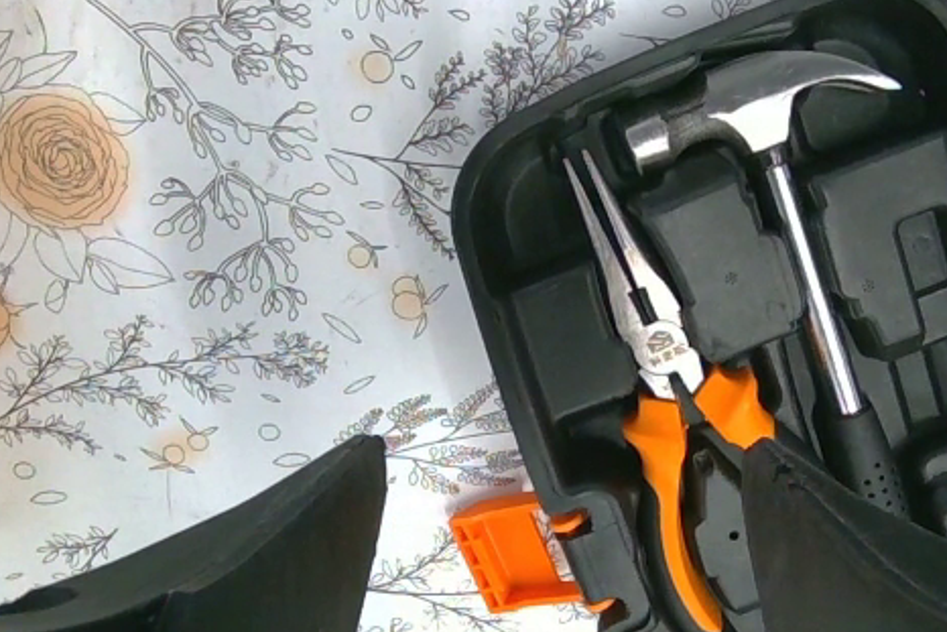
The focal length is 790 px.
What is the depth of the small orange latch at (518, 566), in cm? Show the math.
True span ≈ 3.9 cm
Edge pixels: (486, 500), (537, 604)
Span in the image = √((537 - 486)² + (604 - 500)²) = 116 px
Depth = focal length × true span / span in the image = 790 × 3.9 / 116 = 26.6 cm
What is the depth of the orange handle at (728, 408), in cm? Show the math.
True span ≈ 1.5 cm
Edge pixels: (706, 417), (757, 397)
Span in the image = √((757 - 706)² + (417 - 397)²) = 55 px
Depth = focal length × true span / span in the image = 790 × 1.5 / 55 = 21.5 cm
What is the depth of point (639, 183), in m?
0.216
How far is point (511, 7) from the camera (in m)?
0.222
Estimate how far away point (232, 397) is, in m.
0.245
